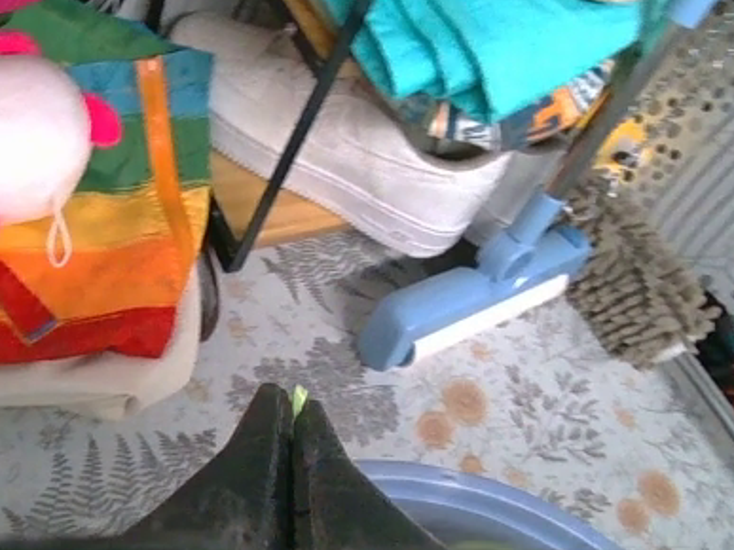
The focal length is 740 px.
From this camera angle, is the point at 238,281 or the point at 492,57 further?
the point at 238,281

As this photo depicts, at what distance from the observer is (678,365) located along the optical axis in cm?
70.7

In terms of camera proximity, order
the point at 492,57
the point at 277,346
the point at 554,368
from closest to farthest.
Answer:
the point at 492,57
the point at 277,346
the point at 554,368

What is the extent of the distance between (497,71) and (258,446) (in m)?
0.335

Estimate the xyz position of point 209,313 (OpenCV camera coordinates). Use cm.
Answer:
(-11.5, 2.9, 53.2)

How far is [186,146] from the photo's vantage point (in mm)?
549

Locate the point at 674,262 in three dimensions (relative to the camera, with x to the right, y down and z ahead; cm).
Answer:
(27.6, -1.0, 69.3)

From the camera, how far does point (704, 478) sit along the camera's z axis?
0.653 metres

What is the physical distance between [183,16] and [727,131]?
52.7 cm

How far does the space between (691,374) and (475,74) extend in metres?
0.431

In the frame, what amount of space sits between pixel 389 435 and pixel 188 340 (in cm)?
16.7

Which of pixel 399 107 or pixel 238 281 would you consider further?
pixel 238 281

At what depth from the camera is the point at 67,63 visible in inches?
20.22

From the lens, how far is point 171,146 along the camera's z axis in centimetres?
54.4

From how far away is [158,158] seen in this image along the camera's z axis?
0.540m

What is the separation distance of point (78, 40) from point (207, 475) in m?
0.494

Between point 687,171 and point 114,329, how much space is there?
0.617 meters

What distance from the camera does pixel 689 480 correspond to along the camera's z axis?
2.114 ft

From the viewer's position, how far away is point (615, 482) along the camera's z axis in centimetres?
60.8

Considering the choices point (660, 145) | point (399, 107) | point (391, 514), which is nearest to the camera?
point (391, 514)

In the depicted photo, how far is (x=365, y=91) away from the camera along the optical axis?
54.3cm

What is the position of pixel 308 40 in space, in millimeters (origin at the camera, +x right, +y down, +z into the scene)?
(-34, -131, 424)

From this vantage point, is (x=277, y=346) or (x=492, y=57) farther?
(x=277, y=346)
